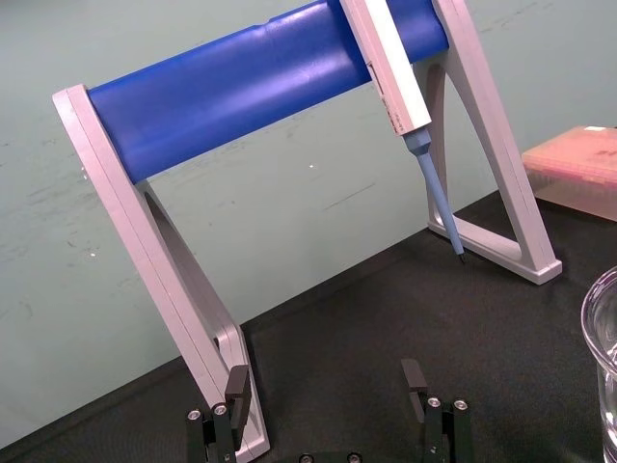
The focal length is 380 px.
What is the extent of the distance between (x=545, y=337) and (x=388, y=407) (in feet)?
0.412

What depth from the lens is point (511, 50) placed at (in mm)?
711

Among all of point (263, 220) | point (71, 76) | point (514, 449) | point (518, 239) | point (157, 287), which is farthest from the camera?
point (263, 220)

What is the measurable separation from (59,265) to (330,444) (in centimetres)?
57.8

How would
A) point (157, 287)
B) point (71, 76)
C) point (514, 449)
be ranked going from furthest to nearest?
1. point (71, 76)
2. point (157, 287)
3. point (514, 449)

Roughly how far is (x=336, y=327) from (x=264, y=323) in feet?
0.290

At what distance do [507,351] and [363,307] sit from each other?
0.454 ft

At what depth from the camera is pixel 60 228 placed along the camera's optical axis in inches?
24.23

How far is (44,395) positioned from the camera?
73.5cm

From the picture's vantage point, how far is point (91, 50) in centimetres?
55.0

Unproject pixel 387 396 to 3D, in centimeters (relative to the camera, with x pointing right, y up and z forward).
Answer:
(5.7, -12.5, 28.7)

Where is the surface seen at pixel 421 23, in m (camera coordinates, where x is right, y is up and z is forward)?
(0.081, 0.153, 0.279)

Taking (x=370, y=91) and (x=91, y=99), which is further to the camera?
(x=370, y=91)

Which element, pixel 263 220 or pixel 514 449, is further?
pixel 263 220

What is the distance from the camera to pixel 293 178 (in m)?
0.689

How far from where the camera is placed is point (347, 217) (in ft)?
2.432

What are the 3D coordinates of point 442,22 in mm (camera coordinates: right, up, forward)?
(97, 154, 279)

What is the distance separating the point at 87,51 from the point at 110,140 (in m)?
0.401

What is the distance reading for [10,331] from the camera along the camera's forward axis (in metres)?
0.671

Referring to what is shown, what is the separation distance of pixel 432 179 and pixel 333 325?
7.00 inches

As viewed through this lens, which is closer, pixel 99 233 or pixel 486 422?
pixel 486 422

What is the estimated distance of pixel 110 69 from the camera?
56.4 cm

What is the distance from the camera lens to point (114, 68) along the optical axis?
564 mm
